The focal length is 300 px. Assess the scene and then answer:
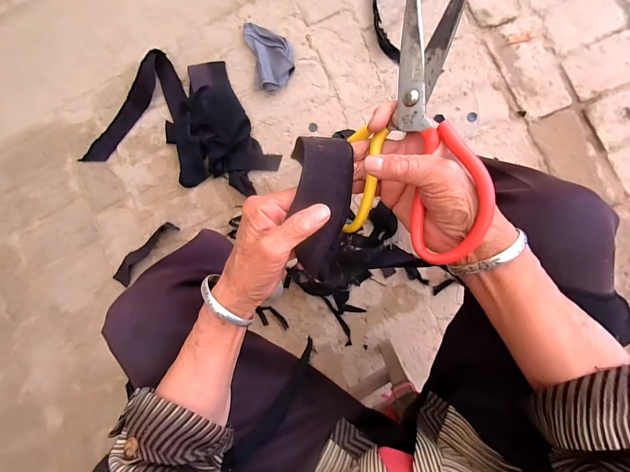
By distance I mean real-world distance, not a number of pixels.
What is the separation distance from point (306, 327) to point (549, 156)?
698mm

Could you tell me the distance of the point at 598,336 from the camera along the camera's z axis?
23.8 cm

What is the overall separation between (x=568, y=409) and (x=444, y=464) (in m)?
0.13

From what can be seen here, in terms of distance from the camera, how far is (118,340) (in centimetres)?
30.9

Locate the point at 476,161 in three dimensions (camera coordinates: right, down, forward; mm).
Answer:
(114, -53, 216)

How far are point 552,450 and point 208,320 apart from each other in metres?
0.31

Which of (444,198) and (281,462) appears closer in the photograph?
(444,198)

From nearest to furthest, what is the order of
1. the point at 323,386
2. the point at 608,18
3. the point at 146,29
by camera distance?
the point at 323,386 → the point at 608,18 → the point at 146,29

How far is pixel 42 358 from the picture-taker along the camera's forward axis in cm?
83.2

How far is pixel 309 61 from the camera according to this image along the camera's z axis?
2.451 ft

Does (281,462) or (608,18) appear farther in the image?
(608,18)

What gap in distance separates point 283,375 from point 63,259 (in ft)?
2.57

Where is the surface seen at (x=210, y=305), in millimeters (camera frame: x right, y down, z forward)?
(-92, 61, 263)

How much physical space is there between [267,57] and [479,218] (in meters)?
0.71

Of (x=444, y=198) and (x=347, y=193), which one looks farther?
(x=347, y=193)

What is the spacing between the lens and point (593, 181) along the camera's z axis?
2.305ft

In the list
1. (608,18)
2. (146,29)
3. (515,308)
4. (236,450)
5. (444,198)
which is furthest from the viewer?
(146,29)

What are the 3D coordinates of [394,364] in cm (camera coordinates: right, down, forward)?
(15.8, 25.6, 61.2)

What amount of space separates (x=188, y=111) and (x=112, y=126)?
0.24 metres

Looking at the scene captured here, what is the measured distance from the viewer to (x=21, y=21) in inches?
32.66

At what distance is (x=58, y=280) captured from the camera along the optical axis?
806 mm

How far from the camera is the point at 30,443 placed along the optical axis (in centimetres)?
82.4

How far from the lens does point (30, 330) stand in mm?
823
